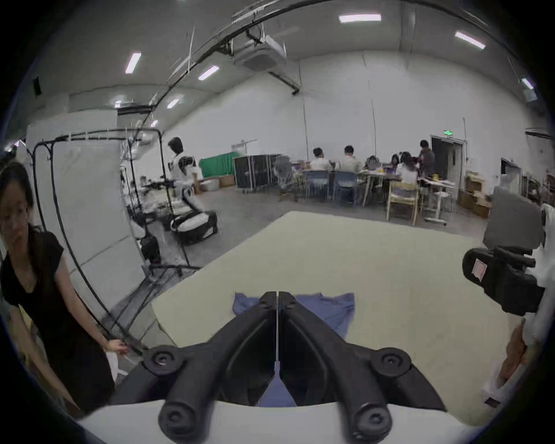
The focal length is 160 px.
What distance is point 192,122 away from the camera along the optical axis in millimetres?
8117

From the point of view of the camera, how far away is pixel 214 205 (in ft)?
14.458

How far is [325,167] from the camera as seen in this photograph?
10.421ft

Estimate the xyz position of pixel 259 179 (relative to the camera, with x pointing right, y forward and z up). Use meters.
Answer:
(-0.636, 5.530, 1.503)

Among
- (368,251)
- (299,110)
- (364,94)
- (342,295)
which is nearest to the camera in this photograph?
(342,295)

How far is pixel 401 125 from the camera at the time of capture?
3.790 meters

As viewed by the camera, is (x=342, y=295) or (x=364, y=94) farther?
(x=364, y=94)

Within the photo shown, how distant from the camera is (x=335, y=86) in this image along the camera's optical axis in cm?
437.5

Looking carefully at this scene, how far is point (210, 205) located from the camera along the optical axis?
4.369 metres

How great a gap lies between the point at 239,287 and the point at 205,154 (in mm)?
9643

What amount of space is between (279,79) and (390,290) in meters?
5.865

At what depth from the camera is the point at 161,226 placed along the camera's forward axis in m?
3.116

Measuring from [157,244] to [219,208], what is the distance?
2.387 metres

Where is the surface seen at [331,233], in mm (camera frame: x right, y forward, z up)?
(384, 1142, -81)

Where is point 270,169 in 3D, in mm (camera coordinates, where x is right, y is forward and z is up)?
(-259, 5995, 2013)

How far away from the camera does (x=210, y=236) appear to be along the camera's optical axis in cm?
240.4

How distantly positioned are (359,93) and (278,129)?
356.3cm

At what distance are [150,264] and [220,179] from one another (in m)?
6.457

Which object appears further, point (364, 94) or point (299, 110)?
point (299, 110)

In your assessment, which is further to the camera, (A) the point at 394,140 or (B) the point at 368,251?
(A) the point at 394,140

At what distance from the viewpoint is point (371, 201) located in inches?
147.59

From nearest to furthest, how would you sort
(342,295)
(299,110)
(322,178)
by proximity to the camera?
1. (342,295)
2. (322,178)
3. (299,110)

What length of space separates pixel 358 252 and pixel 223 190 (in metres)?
6.941
